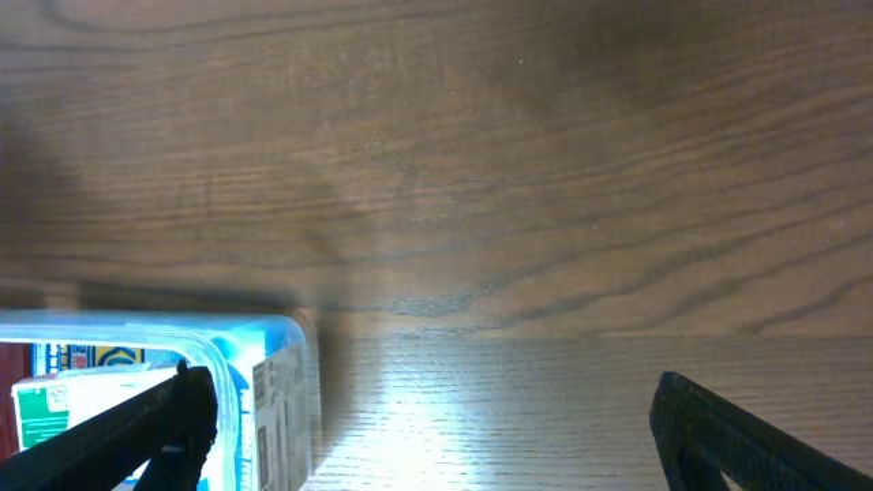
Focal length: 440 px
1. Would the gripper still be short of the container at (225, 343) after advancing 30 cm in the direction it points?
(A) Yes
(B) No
(B)
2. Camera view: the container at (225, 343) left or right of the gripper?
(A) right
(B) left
(B)
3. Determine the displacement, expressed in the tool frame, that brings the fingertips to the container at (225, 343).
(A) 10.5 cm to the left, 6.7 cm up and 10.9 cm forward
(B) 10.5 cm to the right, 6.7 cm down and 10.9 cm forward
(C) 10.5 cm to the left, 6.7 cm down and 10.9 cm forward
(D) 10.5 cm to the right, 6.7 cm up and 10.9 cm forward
(C)
